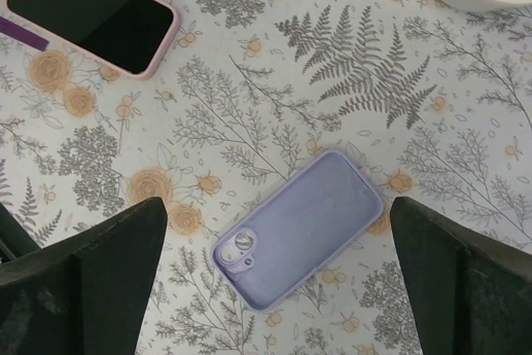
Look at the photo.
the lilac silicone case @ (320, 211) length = 0.153 meters
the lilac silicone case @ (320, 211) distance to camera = 0.362 meters
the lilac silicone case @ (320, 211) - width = 0.077 meters
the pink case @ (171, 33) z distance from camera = 0.365 meters
